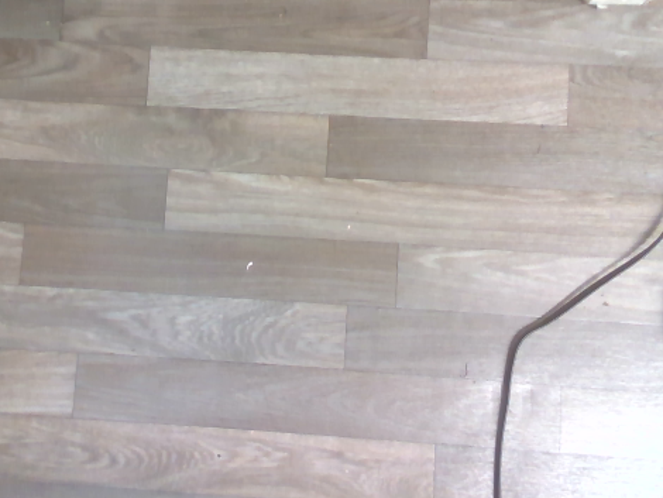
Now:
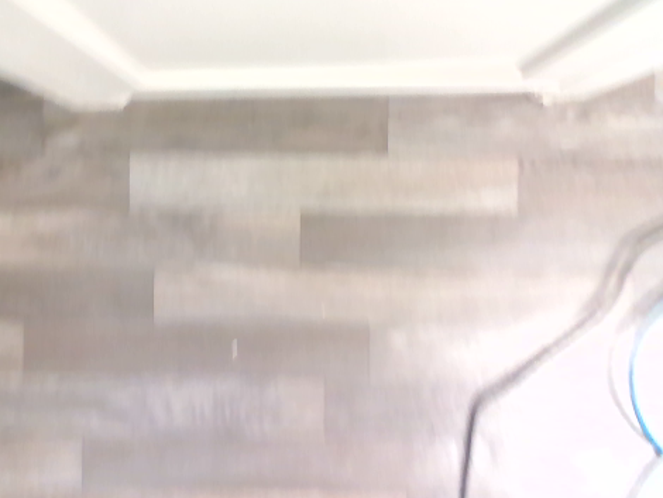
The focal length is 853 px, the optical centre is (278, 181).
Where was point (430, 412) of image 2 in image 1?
[464, 346]
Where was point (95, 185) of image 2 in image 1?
[111, 81]
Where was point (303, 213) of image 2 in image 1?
[332, 117]
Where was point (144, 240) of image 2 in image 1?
[159, 141]
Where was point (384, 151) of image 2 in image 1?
[423, 52]
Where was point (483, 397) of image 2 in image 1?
[523, 334]
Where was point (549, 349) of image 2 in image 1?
[600, 281]
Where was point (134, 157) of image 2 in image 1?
[156, 49]
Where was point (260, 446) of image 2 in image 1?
[272, 374]
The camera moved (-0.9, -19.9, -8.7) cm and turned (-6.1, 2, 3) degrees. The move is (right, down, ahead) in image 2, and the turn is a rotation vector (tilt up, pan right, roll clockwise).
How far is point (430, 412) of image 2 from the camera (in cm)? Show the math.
Same point in image 1: (464, 346)
Lens distortion: small
With the camera's turn undone = (464, 346) rotated by (6.1, -2, -3) degrees = (436, 244)
Shift in y = 244 - 412 = -168 px
Pixels from centre = 244 - 181 = 63 px
Depth = (focal length · move down - pixels from centre · move ahead) / shift = (853 · (-19.9) - 63 · (-8.7)) / (-168) = (-16974.7 - (-548.1)) / (-168) = -16426.6 / (-168) = 97.8 cm
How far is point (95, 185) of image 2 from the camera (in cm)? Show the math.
Same point in image 1: (111, 81)
Lens distortion: small
With the camera's turn undone = (111, 81) rotated by (6.1, -2, -3) degrees = (69, -4)
Shift in y = -4 - 185 = -189 px
Pixels from centre = -4 - 181 = -185 px
Depth = (focal length · move down - pixels from centre · move ahead) / shift = (853 · (-19.9) - (-185) · (-8.7)) / (-189) = (-16974.7 - 1609.5) / (-189) = -18584.2 / (-189) = 98.3 cm
